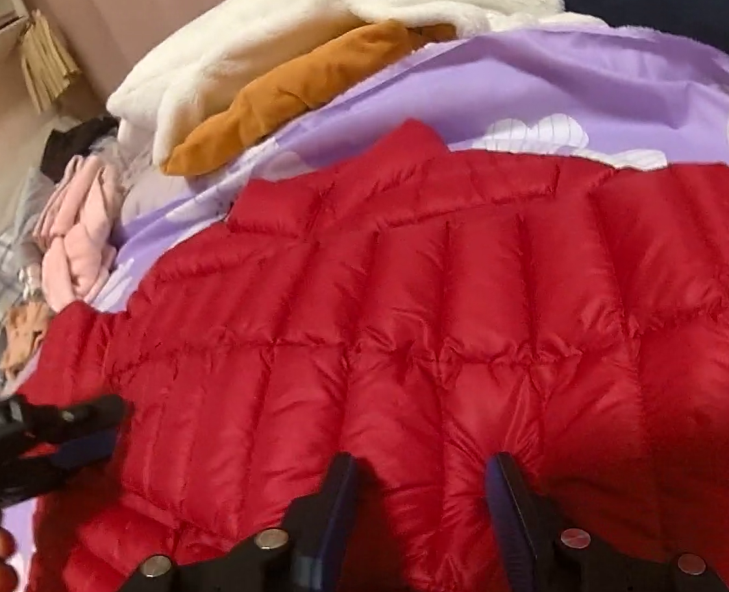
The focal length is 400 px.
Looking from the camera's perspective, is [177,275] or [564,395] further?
[177,275]

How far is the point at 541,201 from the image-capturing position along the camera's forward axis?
6.29 inches

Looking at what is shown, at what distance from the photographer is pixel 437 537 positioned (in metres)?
0.093

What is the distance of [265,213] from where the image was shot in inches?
10.90

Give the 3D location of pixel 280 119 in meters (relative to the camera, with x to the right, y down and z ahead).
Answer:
(-0.079, -0.161, 0.340)

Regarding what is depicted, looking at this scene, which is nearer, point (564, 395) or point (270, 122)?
point (564, 395)

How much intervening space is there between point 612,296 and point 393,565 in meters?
0.104

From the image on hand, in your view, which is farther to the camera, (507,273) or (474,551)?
(507,273)

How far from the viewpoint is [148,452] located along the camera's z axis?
165 mm

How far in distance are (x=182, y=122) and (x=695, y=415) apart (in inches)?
17.47

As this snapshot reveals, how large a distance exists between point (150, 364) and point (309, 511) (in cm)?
17.6

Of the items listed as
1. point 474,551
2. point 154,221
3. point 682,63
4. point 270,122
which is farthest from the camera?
point 154,221

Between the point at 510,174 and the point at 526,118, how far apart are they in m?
0.115

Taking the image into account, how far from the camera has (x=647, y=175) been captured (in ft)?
0.441

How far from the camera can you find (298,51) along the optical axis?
0.332 metres

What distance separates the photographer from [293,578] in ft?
0.208

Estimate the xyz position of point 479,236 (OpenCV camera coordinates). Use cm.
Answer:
(4.5, -2.5, 15.9)

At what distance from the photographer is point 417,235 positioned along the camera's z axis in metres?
0.177

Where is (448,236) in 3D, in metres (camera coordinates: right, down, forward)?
(0.034, -0.025, 0.168)

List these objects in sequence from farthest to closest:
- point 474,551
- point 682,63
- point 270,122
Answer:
1. point 270,122
2. point 682,63
3. point 474,551

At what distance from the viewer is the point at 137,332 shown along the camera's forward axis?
25.3 cm

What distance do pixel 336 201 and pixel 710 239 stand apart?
0.199 meters

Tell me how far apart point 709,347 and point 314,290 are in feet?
0.495
